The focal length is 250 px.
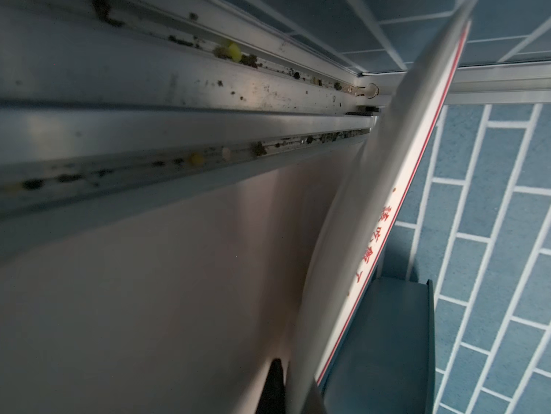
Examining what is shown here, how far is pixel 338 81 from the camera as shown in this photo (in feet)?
0.808

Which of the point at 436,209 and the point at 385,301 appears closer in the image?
the point at 385,301

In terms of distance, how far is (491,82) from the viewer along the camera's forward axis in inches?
9.78

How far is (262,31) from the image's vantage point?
0.149 m

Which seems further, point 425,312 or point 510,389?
point 510,389

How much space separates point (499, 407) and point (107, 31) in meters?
0.559

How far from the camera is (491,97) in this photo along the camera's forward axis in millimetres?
261

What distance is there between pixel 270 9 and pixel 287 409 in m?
0.155

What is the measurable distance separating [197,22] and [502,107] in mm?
315

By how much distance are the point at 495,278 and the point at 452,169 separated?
143mm

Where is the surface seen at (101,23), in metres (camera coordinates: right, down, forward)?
(-0.054, -0.053, 0.084)

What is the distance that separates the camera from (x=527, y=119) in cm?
25.0

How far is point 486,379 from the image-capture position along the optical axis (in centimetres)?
32.6

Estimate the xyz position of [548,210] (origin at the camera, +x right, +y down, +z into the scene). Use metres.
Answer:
(0.301, 0.004, 0.255)

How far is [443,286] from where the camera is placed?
0.329m

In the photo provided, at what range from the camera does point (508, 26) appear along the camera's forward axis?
0.142 m

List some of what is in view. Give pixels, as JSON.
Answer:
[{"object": "grey side rail", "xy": [136, 130]}]

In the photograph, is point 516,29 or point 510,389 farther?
point 510,389
